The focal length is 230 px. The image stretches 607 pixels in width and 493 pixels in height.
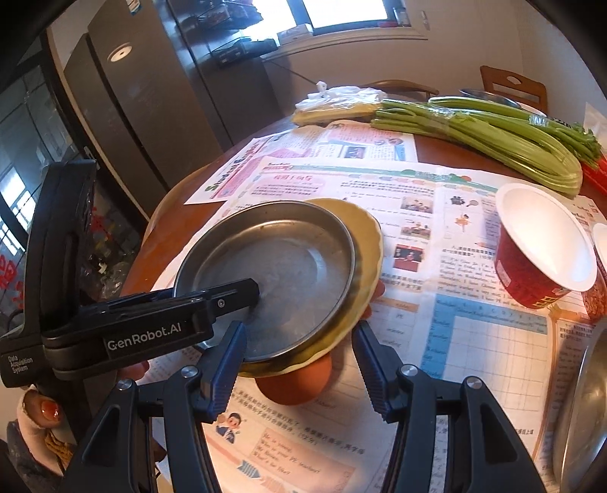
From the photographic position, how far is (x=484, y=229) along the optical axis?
170 mm

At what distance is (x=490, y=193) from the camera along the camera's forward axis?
195mm

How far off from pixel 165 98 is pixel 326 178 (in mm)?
857

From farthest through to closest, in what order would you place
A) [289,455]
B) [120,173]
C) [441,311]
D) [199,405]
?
1. [120,173]
2. [441,311]
3. [289,455]
4. [199,405]

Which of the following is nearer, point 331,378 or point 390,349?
point 390,349

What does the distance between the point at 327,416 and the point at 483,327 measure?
0.400ft

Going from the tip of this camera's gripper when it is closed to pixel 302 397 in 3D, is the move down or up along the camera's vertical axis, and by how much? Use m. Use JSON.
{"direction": "down", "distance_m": 0.040}

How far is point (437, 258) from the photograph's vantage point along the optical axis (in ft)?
0.558

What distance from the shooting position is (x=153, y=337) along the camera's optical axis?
0.262 ft

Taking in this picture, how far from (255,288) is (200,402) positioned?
0.102 metres

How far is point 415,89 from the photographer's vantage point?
0.827 m

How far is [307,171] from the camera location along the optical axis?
0.314 m

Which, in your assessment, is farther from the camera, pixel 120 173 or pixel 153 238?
pixel 120 173

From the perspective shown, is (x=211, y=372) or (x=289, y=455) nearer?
(x=211, y=372)

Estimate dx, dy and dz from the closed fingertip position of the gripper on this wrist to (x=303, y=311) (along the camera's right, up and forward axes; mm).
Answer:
(0, 7, 17)

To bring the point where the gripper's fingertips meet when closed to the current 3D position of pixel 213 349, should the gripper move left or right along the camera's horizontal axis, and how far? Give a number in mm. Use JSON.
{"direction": "left", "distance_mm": 39}

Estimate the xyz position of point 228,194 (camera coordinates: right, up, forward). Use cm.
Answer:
(-11.4, 11.2, 34.3)

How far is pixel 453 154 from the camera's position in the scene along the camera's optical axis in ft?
0.867

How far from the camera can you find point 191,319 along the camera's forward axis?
9.4 cm

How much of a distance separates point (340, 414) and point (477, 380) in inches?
3.51

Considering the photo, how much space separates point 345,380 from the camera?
0.136 m

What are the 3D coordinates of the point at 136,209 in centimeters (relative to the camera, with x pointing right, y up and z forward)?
(-114.9, 39.0, 130.0)

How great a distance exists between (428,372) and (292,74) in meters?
1.455

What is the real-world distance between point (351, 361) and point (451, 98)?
541mm

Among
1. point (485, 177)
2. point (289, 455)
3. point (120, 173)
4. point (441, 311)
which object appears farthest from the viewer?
point (120, 173)

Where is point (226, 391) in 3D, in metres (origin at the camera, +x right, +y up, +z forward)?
(-0.029, -0.049, 0.078)

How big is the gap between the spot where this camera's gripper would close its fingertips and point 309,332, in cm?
0.7
